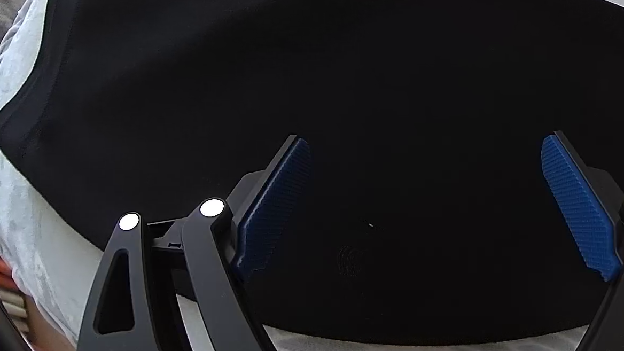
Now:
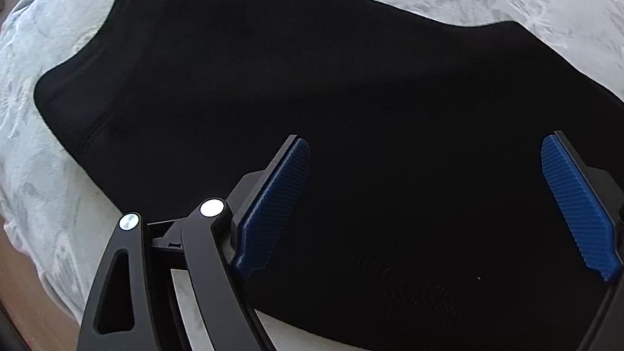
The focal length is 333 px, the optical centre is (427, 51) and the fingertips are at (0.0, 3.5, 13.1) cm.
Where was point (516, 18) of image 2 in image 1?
out of view
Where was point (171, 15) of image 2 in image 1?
[77, 23]
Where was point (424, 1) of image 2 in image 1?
out of view
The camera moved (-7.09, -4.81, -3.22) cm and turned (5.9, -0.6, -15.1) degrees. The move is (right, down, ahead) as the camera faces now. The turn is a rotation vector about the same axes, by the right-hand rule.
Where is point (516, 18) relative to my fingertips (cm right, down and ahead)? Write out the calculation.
In image 1: out of view, so can't triangulate
Depth by eye ~ 31.2 cm
Right of the camera ~ 8.6 cm
Down from the camera ~ -3.2 cm
From the fingertips = (right, down, depth) - fingertips = (8.6, -3.2, 31.2) - (0.0, 3.5, 13.1) = (8.6, -6.7, 18.1) cm
Would the fingertips close on that exact spot? no
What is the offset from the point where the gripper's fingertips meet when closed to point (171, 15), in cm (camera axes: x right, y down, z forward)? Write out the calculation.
In image 1: (77, 23)
Lens distortion: too large to triangulate
Depth by eye ~ 17.9 cm
Right of the camera ~ -17.7 cm
Down from the camera ~ -2.5 cm
From the fingertips = (right, down, depth) - fingertips = (-17.7, -2.5, 17.9) - (0.0, 3.5, 13.1) = (-17.7, -6.0, 4.8) cm
Would the fingertips close on that exact spot? no
